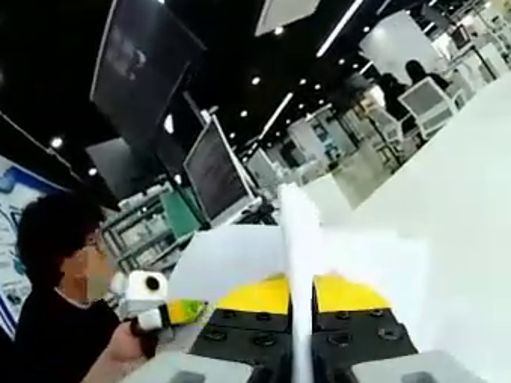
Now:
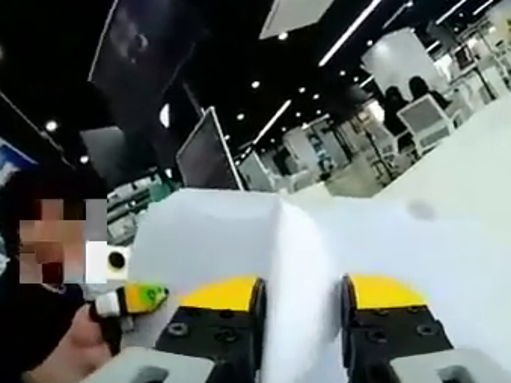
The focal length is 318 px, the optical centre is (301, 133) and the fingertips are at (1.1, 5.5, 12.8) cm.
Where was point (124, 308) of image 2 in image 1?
[166, 321]
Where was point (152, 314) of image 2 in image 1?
[193, 323]
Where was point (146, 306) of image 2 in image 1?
[188, 318]
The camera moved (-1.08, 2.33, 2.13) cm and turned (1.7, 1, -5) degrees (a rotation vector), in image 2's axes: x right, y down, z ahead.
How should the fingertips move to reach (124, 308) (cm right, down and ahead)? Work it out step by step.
In image 1: (166, 321)
Lens distortion: too large to triangulate
Depth by eye ~ 22.5 cm
Right of the camera ~ -16.1 cm
Down from the camera ~ 16.0 cm
From the fingertips = (right, down, depth) - fingertips = (-16.1, 16.0, 22.5) - (1.1, 5.5, 12.8) = (-17.2, 10.5, 9.7) cm
Between the fingers? no
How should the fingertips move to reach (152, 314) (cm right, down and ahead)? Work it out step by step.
In image 1: (193, 323)
Lens distortion: too large to triangulate
Depth by eye ~ 22.6 cm
Right of the camera ~ -13.1 cm
Down from the camera ~ 16.0 cm
From the fingertips = (right, down, depth) - fingertips = (-13.1, 16.0, 22.6) - (1.1, 5.5, 12.8) = (-14.2, 10.5, 9.8) cm
Between the fingers? no
